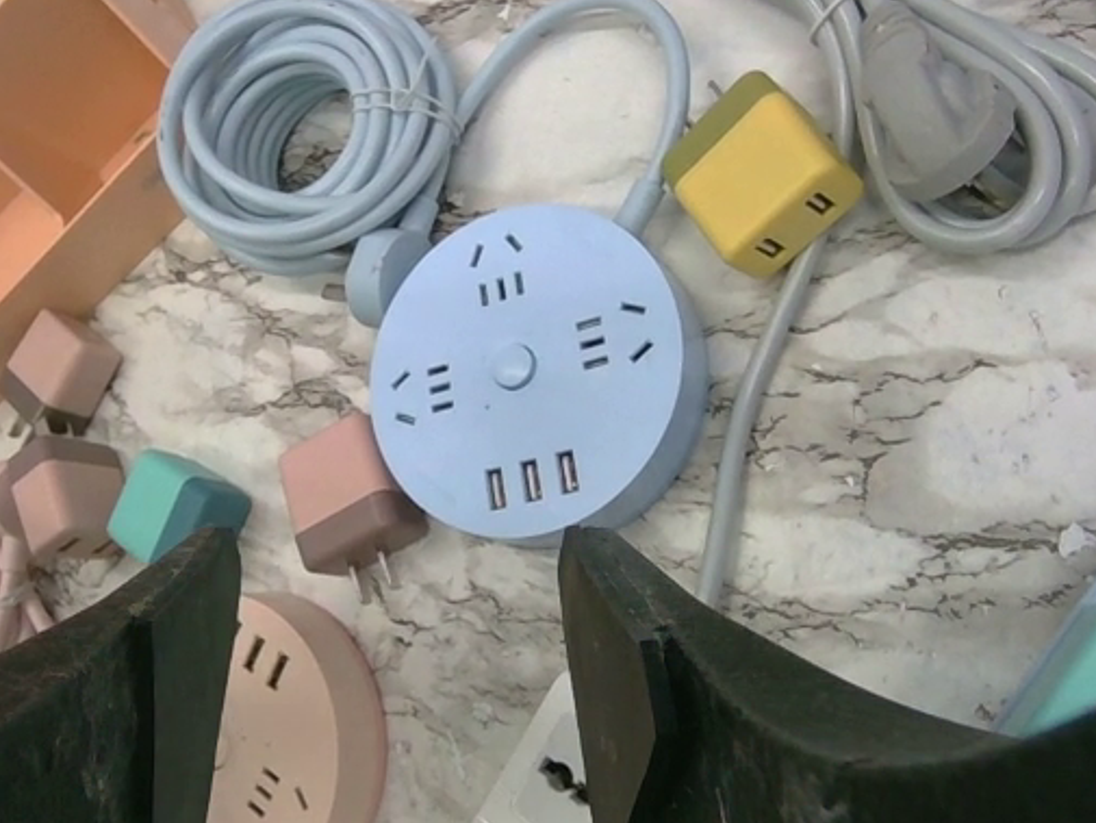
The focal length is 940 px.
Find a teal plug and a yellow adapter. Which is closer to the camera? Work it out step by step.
Teal plug: at (179, 498), depth ≈ 35.7 cm
Yellow adapter: at (767, 185), depth ≈ 26.1 cm
Comparison: 26.1 < 35.7
Closer to the camera: yellow adapter
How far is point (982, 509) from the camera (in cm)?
25.2
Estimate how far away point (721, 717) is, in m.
0.076
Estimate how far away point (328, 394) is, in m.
0.366
